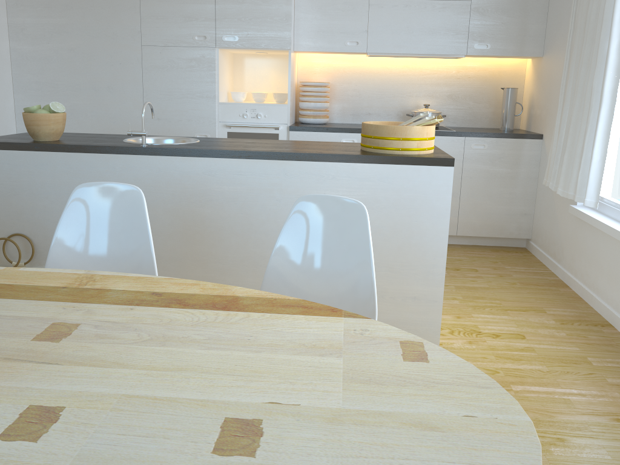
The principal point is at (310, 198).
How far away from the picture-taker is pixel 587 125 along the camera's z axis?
3190 millimetres

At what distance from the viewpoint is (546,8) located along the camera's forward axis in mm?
4204

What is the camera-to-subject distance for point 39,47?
14.3 ft

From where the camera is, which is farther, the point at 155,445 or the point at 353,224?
the point at 353,224

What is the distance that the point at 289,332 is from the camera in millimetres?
1173

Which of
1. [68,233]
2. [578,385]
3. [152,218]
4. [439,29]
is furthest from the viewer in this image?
[439,29]

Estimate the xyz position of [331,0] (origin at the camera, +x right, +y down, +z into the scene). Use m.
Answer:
(0.17, -1.59, 4.31)

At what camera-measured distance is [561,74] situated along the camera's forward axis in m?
3.89

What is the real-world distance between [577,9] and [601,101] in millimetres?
799

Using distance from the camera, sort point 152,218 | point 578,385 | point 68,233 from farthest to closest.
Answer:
1. point 152,218
2. point 578,385
3. point 68,233

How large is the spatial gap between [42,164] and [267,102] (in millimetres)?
2494

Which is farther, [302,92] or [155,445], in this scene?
[302,92]

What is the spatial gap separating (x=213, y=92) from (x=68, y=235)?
2.60 m

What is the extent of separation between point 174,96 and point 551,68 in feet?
9.72

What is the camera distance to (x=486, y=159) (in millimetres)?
4271

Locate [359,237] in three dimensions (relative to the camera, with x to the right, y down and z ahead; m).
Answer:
(0.16, 0.13, 1.75)

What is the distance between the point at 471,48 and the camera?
14.1ft

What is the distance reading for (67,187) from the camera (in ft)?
8.77

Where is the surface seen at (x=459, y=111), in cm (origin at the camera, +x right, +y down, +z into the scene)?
(133, -78, 478)

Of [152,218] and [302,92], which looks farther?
[302,92]

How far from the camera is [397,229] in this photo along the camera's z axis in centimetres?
259

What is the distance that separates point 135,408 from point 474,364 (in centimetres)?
200

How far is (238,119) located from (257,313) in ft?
10.7
